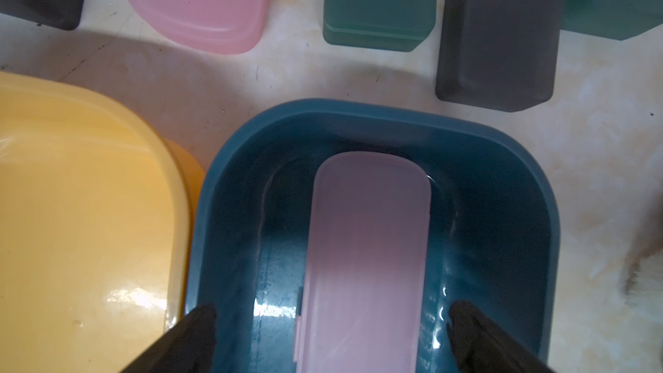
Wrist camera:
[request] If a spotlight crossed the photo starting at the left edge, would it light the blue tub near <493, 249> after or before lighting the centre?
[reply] After
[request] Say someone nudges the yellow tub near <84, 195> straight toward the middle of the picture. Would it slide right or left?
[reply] Right
